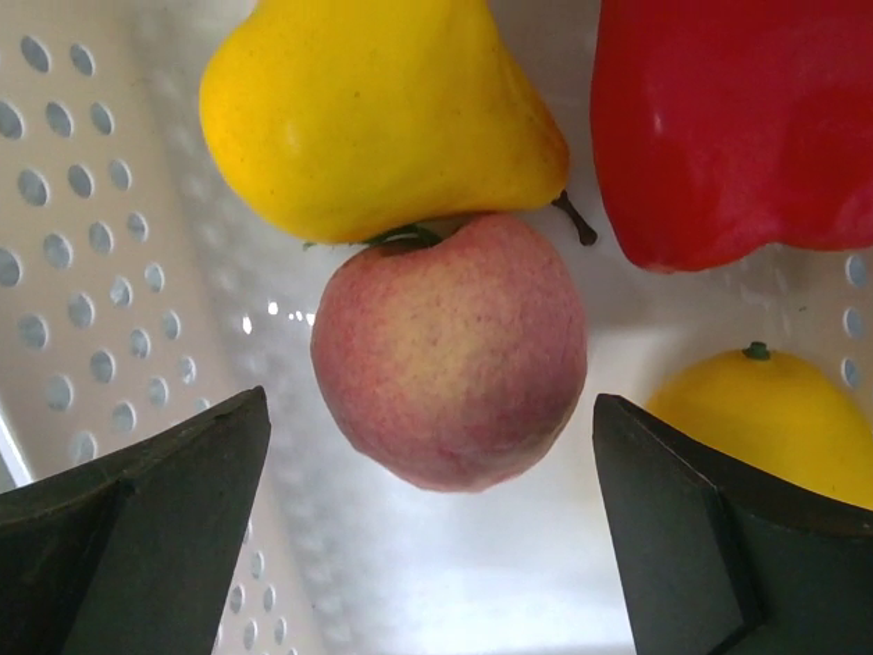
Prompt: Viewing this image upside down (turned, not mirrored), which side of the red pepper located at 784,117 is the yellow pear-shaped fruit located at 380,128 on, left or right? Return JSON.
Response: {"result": "right"}

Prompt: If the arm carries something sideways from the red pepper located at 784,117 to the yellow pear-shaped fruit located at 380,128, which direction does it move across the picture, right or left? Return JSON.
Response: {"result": "left"}

